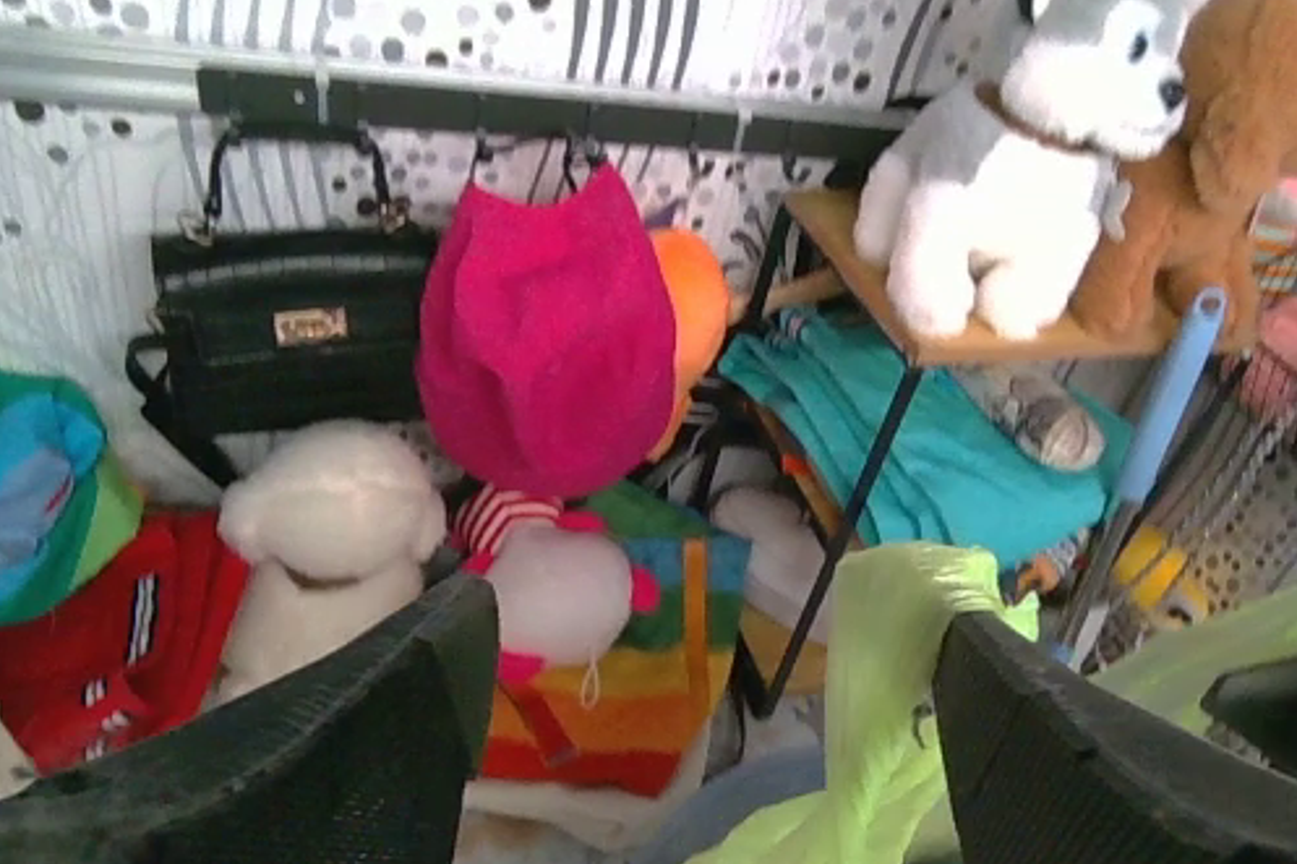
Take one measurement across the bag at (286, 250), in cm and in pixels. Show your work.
Physical size ≈ 19.7 cm
Opposite edges: (268, 429), (300, 125)
Size in pixels = √((300 - 268)² + (429 - 125)²) = 306 px
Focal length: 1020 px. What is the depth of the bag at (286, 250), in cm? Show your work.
Distance = focal length · physical size / size in pixels = 1020 · 19.7 / 306 = 65.7 cm
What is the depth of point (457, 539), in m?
0.83
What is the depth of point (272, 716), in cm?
9.2
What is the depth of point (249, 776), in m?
0.08
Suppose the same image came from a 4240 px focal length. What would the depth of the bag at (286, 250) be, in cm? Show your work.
Distance = focal length · physical size / size in pixels = 4240 · 19.7 / 306 = 273.0 cm
